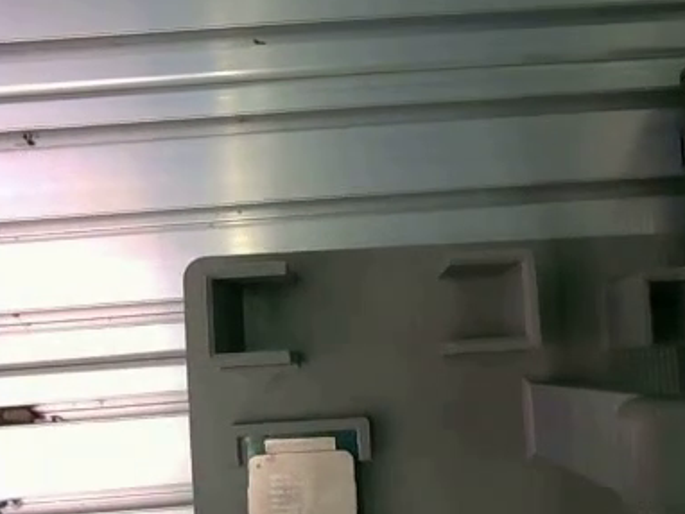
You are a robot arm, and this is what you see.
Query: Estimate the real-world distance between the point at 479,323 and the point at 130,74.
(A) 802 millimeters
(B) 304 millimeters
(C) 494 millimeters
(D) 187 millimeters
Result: D
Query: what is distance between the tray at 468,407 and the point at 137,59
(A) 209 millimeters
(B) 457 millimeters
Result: A
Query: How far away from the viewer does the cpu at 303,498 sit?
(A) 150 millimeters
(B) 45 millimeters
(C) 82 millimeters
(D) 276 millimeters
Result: D
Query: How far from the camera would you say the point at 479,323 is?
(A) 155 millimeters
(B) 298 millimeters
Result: B
